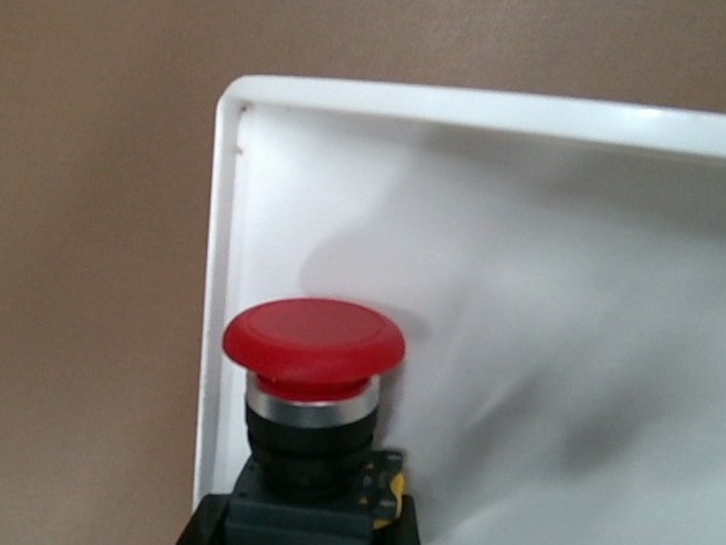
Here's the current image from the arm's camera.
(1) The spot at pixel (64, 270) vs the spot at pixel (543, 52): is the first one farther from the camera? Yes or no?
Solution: Yes
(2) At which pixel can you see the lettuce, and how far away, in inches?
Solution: I can't tell, because I don't see any lettuce.
